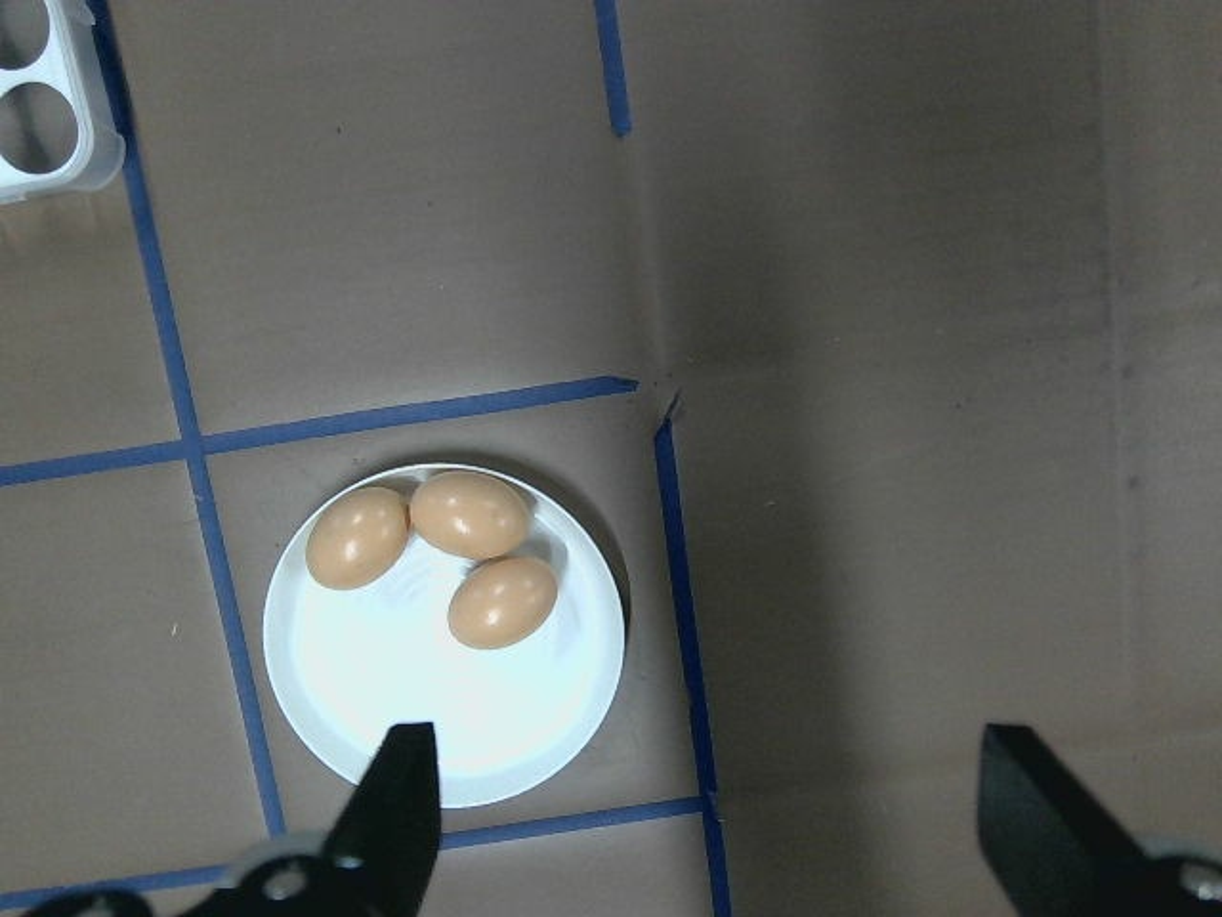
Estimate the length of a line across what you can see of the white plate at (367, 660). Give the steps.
Real size ≈ 18.4 cm
Edges: (270, 585), (617, 677)
Size in the image = √((617 − 270)² + (677 − 585)²) = 359 px
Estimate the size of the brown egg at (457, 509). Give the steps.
Real size ≈ 5.7 cm
Edges: (412, 494), (525, 532)
Size in the image = √((525 − 412)² + (532 − 494)²) = 119 px
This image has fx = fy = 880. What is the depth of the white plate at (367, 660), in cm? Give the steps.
Depth = focal length × real size ÷ size in the image = 880 × 18.4 ÷ 359 = 45.1 cm
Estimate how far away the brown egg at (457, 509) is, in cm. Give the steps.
Depth = focal length × real size ÷ size in the image = 880 × 5.7 ÷ 119 = 42.2 cm
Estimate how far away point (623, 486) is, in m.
0.46
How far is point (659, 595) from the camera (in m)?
0.47
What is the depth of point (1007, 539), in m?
0.47
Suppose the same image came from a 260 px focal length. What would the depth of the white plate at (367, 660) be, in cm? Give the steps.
Depth = focal length × real size ÷ size in the image = 260 × 18.4 ÷ 359 = 13.3 cm
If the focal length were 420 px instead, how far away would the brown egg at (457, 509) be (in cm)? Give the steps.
Depth = focal length × real size ÷ size in the image = 420 × 5.7 ÷ 119 = 20.1 cm
